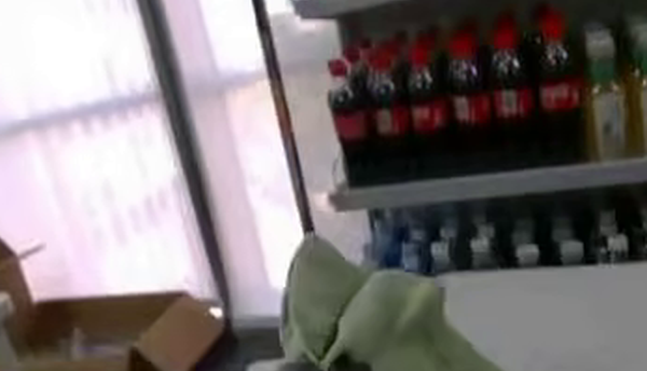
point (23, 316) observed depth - 2204mm
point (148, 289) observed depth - 2217mm
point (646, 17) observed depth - 1108mm
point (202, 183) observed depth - 2017mm
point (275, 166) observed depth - 1931mm
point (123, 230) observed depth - 2167mm
